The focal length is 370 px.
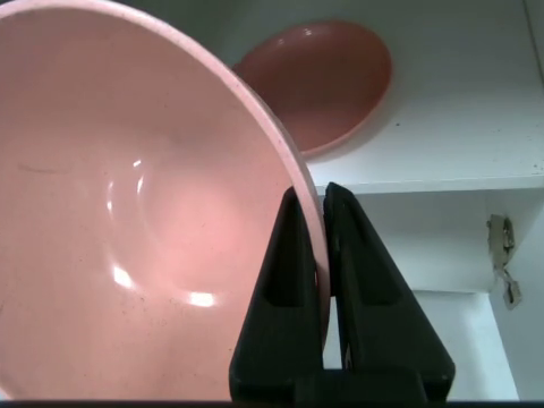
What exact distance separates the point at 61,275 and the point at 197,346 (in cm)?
7.0

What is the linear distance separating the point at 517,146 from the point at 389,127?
0.10m

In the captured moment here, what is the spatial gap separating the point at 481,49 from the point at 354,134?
0.14 metres

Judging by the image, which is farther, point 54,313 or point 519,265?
point 519,265

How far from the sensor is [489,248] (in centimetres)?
43.9

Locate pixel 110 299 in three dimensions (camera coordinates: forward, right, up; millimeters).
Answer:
(175, -75, -45)

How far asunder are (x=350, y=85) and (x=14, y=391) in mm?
328

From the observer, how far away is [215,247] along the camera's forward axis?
6.60 inches

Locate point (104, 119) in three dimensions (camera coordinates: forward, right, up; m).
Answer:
(0.156, -0.069, 0.035)

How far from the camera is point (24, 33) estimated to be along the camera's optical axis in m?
0.12

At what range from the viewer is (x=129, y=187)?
0.17 metres

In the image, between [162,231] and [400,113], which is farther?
[400,113]

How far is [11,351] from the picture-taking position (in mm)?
155

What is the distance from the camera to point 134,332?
171mm

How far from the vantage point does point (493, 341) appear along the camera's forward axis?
479 millimetres

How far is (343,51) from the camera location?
1.202ft

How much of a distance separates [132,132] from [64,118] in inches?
1.01

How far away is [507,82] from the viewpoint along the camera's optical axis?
30.1 cm

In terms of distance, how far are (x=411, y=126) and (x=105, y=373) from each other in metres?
0.28

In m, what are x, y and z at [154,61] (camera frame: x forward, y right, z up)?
(0.129, -0.040, 0.049)

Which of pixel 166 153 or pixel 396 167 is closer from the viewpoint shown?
pixel 166 153
